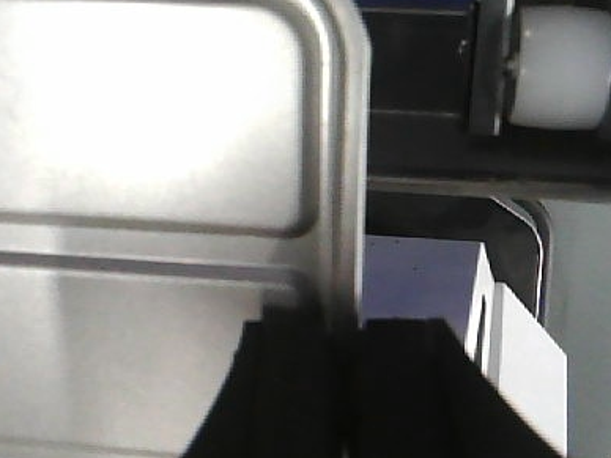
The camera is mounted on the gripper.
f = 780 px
Prompt: farther from camera: the surface at [77, 159] or the surface at [433, 455]?
A. the surface at [77, 159]
B. the surface at [433, 455]
Response: A. the surface at [77, 159]

Prompt: Range to the tray located at [71, 93]?
A. 0.5 inches
B. 2.2 inches
C. 1.1 inches
D. 4.4 inches
Response: D. 4.4 inches

Prompt: Check which of the surface at [282, 450] and the surface at [293, 277] is farther from the camera.
A. the surface at [282, 450]
B. the surface at [293, 277]
Response: B. the surface at [293, 277]

Prompt: I need the actual distance from the surface at [517, 22] to the tray located at [71, 93], not the on-screen one.
A. 5.3 inches
B. 10.6 inches
Response: A. 5.3 inches

Prompt: For this image, determine the depth of the surface at [41, 35].
A. 2.6 inches
B. 4.3 inches
Response: B. 4.3 inches

